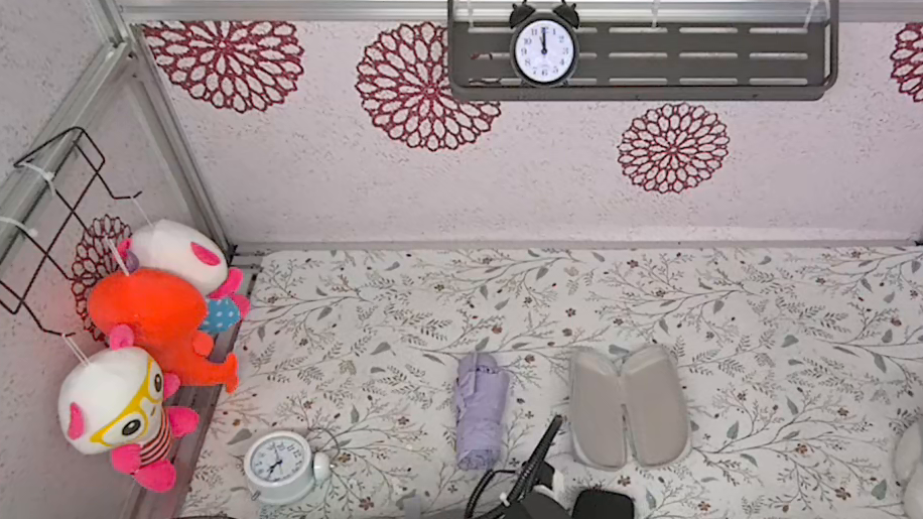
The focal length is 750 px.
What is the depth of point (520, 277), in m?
1.20
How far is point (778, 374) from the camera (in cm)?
108.3
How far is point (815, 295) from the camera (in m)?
1.18
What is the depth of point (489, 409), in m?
0.99
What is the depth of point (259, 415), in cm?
103.8
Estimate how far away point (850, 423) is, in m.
1.03
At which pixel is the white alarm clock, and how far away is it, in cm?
(280, 466), 94.6 cm
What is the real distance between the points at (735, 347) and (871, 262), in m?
0.30
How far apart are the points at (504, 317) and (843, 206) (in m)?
0.59
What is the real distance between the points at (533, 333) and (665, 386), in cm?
21.7
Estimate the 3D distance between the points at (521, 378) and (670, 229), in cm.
39.7
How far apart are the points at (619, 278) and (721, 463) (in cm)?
35.1
